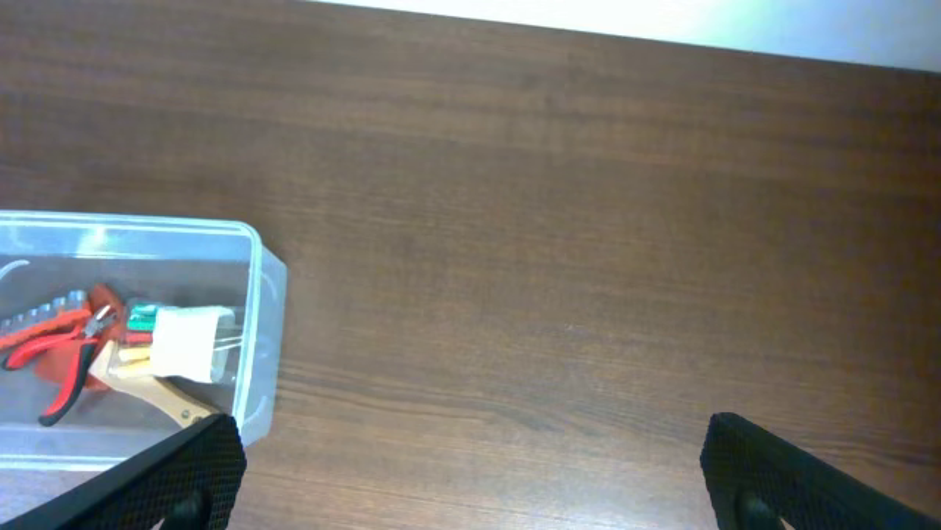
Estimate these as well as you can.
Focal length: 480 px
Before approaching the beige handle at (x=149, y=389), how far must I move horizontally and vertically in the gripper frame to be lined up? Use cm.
Left: 28.2cm, down: 20.4cm
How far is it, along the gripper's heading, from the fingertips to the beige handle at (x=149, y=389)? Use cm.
26.1cm
